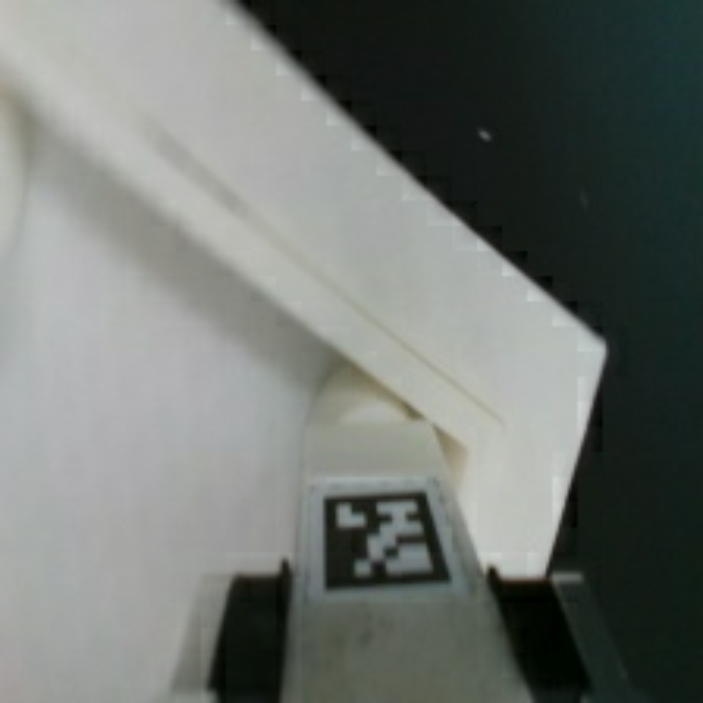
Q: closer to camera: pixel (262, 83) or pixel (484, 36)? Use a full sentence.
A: Between pixel (484, 36) and pixel (262, 83), the nearer to the camera turns out to be pixel (262, 83).
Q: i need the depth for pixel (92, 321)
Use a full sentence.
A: In camera coordinates, pixel (92, 321) has a depth of 13.5 centimetres.
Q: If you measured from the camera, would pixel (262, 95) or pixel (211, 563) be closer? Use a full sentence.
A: Of pixel (211, 563) and pixel (262, 95), the one nearer the lens is pixel (262, 95).
